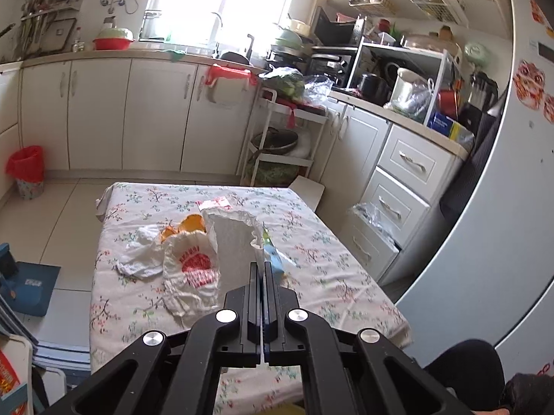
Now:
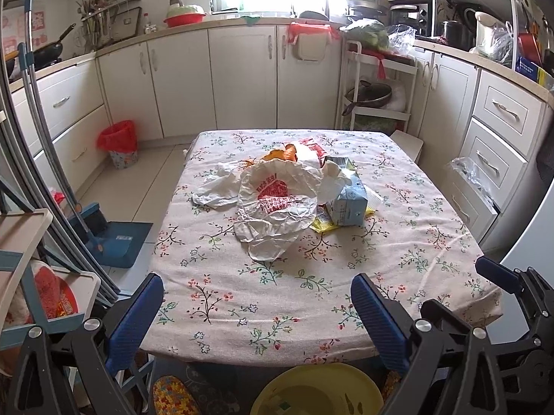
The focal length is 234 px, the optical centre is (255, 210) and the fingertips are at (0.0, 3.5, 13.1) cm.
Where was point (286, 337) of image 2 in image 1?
[236, 396]
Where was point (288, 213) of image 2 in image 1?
[215, 289]
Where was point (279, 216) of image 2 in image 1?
[207, 291]
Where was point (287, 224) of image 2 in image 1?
[215, 298]
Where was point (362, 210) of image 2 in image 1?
[279, 278]
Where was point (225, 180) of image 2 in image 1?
[148, 249]
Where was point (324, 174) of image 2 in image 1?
[242, 245]
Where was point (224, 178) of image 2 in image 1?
[147, 247]
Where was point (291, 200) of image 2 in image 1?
[216, 274]
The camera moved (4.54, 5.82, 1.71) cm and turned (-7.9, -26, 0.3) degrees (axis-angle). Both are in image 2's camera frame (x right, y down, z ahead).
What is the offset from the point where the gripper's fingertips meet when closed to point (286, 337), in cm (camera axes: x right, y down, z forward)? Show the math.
Same point in image 1: (236, 396)
Lens distortion: too large to triangulate
Depth ≈ 19.7 cm
Right of the camera ≈ 2.9 cm
Down from the camera ≈ 12.0 cm
Offset = (right, down, depth) − fingertips = (2.9, 12.0, 19.7) − (0.0, 3.5, 13.1) = (2.9, 8.5, 6.6) cm
Between the fingers? no
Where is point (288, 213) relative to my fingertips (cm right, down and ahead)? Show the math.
Same point in image 1: (215, 289)
Lens distortion: too large to triangulate
Depth ≈ 28.0 cm
Right of the camera = (x − centre x) × depth ÷ focal length = (288 − 255) × 28.0 ÷ 234 = 3.9 cm
Down from the camera = (y − centre y) × depth ÷ focal length = (213 − 210) × 28.0 ÷ 234 = 0.4 cm
Offset = (right, down, depth) − fingertips = (3.9, 0.4, 28.0) − (0.0, 3.5, 13.1) = (3.9, -3.1, 14.9) cm
Between the fingers? no
